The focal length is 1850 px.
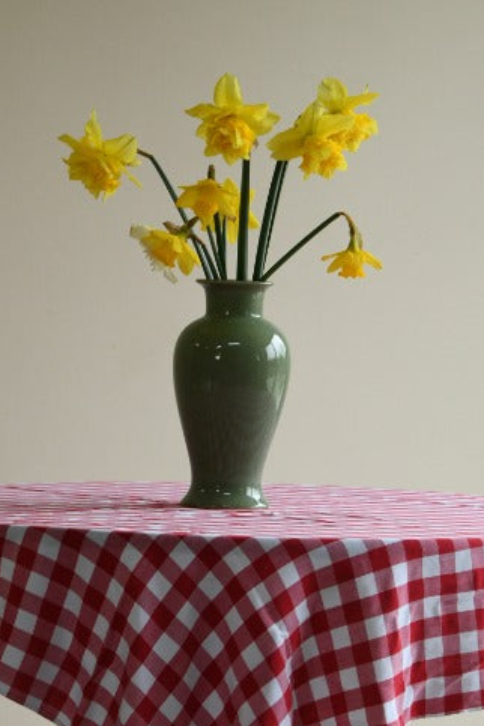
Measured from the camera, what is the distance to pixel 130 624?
193 centimetres

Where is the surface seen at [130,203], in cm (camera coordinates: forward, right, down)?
(325, -20, -28)

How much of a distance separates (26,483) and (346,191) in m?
0.80

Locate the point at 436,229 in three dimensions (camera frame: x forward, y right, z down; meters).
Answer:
(3.40, 0.36, -0.24)

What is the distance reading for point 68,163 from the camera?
7.64 feet

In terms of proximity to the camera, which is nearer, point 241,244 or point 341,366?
point 241,244

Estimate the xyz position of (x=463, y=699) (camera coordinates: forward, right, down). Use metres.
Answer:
(2.02, 0.25, 0.37)

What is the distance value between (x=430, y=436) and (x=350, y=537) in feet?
4.69

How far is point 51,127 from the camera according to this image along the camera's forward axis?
3.21m

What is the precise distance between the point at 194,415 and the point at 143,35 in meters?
1.11

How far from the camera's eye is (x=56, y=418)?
319 cm

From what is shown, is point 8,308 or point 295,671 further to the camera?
point 8,308

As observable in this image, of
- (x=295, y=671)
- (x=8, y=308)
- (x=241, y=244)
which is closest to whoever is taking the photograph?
(x=295, y=671)

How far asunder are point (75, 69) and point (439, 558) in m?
1.51

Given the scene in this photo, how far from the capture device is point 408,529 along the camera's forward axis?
81.9 inches

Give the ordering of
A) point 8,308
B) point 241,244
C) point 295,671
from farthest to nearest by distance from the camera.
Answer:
point 8,308, point 241,244, point 295,671

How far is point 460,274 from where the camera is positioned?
341 centimetres

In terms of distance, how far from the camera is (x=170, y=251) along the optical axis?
2.30m

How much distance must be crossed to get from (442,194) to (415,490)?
0.55 m

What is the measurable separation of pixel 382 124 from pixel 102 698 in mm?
1671

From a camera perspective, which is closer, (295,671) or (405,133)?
(295,671)

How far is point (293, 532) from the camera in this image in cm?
201

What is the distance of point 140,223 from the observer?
10.7ft
